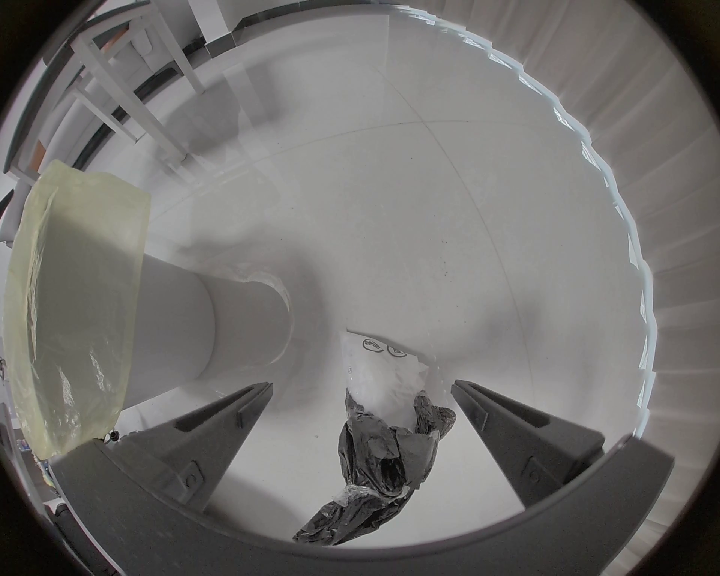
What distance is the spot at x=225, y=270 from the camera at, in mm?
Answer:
255 millimetres
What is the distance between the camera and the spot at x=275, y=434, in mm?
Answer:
223 millimetres
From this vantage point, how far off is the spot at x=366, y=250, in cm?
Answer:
25.6 centimetres
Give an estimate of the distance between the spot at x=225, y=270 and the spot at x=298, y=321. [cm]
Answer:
13.9 centimetres
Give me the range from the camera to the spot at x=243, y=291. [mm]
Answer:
250 millimetres
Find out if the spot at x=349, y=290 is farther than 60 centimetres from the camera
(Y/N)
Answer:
N
